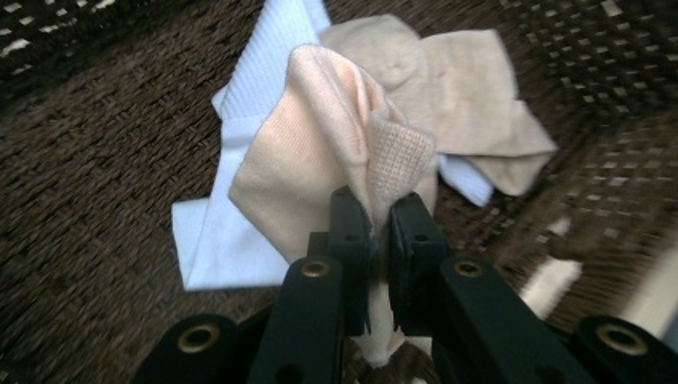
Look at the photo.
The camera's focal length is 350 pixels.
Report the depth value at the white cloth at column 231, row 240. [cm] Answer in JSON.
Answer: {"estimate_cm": 18.5}
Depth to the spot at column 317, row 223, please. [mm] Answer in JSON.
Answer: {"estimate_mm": 128}
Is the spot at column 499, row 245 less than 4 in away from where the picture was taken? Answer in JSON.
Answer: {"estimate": false}
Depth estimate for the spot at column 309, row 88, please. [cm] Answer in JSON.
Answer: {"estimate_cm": 10.1}
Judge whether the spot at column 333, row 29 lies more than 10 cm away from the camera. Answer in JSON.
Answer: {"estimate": true}
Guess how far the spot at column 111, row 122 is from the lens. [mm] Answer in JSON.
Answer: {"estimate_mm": 189}
